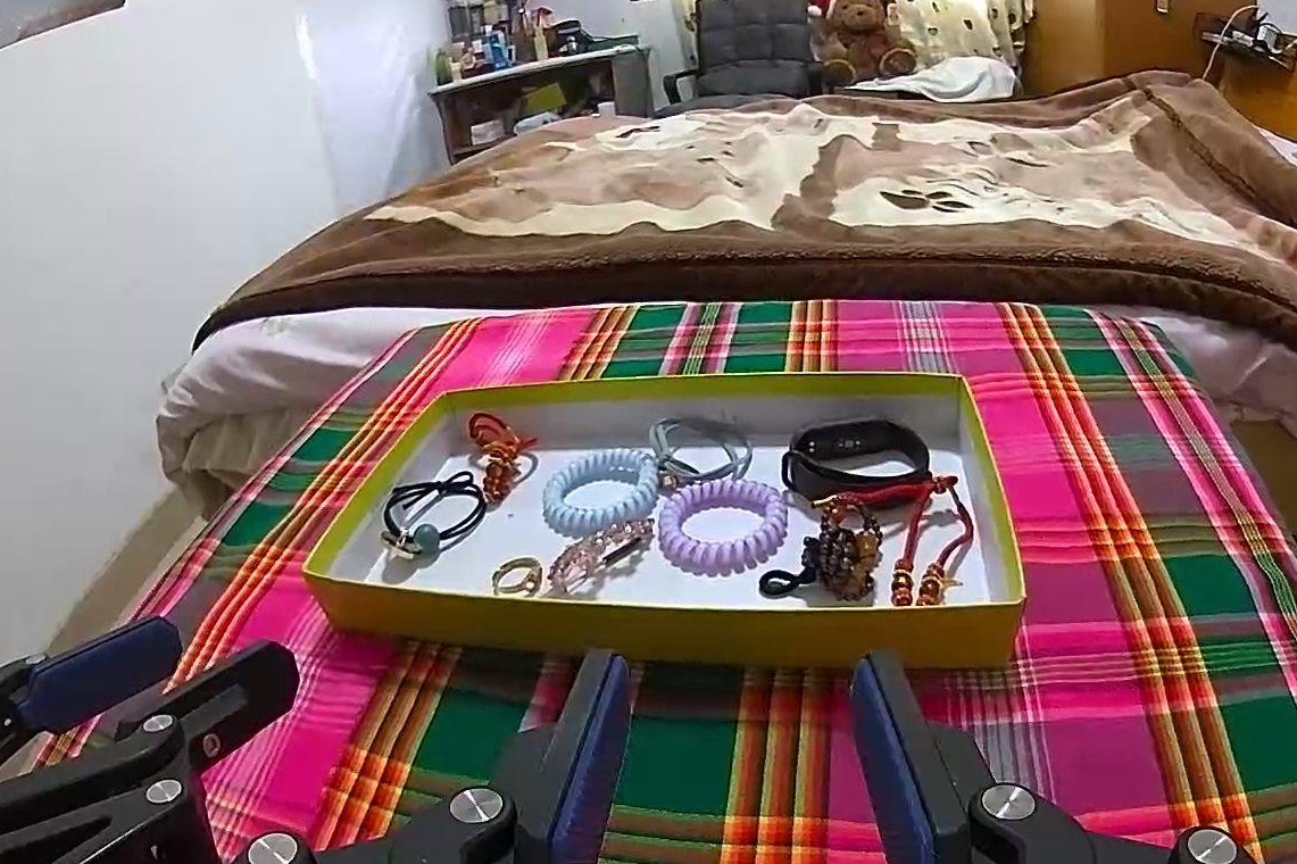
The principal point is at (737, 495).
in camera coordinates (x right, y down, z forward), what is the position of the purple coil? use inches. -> [-0.8, 0.9, 11.0]
